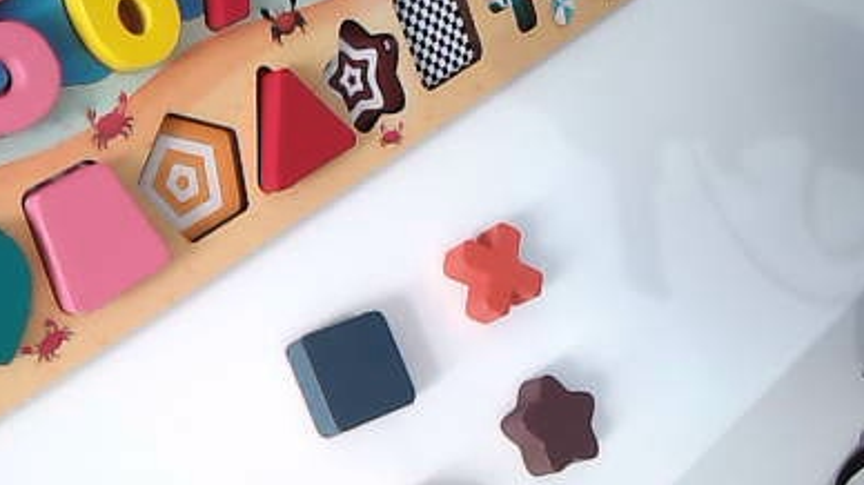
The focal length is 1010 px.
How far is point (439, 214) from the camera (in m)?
0.347
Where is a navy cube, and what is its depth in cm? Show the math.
Location: (350, 368)
Edge pixels: (332, 326), (370, 419)
Size in pixels = √((370 − 332)² + (419 − 326)²) = 100 px
Real size ≈ 3.1 cm
Distance = focal length × real size / size in pixels = 1010 × 3.1 / 100 = 31.3 cm
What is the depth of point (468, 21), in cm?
35.6
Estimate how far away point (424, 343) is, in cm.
33.6
